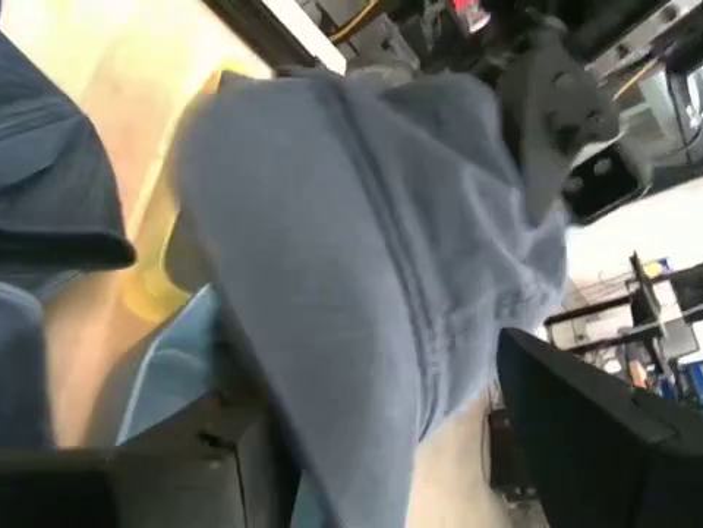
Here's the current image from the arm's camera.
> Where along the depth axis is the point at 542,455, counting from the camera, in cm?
The depth is 8.4 cm.
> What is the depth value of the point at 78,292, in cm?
Around 33.1 cm.
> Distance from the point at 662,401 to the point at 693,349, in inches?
approx 139.6 in
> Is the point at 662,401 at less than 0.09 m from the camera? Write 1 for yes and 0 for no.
1
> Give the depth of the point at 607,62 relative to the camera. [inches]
Somewhere near 8.1 in.
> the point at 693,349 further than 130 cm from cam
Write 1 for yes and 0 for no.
1
